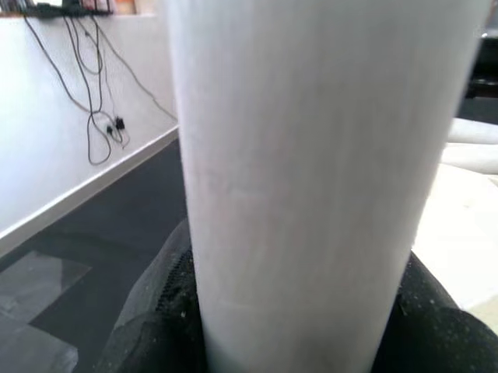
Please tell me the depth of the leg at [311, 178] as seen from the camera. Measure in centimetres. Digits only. 4.8
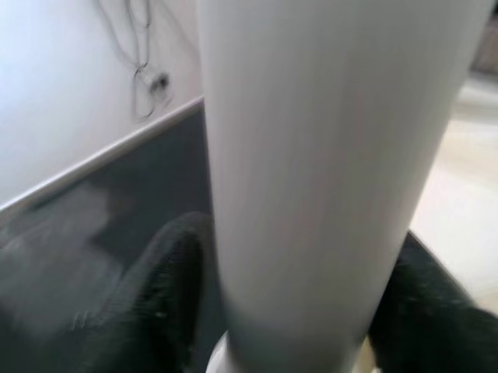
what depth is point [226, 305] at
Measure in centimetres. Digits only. 6.9
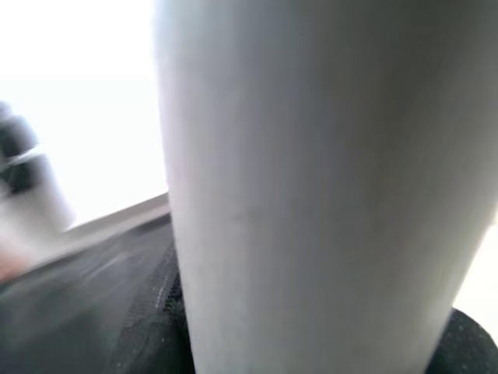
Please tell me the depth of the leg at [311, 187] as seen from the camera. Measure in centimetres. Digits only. 5.0
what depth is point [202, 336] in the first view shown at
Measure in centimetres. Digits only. 6.1
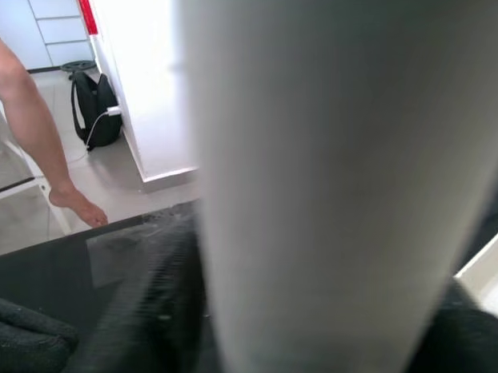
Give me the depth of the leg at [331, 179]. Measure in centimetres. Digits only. 5.0
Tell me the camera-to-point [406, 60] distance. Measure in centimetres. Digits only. 4.2
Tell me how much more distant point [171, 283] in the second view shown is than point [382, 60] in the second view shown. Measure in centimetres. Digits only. 2.3
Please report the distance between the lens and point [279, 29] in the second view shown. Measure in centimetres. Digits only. 4.3
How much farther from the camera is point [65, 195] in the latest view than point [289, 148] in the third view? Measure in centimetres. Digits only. 95.4
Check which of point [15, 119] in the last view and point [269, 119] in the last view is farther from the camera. point [15, 119] in the last view
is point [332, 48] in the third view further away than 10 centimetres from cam No.
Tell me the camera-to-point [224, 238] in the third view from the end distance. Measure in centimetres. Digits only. 6.0
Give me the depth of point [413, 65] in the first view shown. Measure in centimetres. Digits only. 4.1
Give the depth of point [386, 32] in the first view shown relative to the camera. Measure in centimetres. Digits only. 3.9
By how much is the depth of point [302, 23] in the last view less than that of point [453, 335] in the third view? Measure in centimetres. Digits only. 2.2
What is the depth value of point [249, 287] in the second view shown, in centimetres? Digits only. 6.1
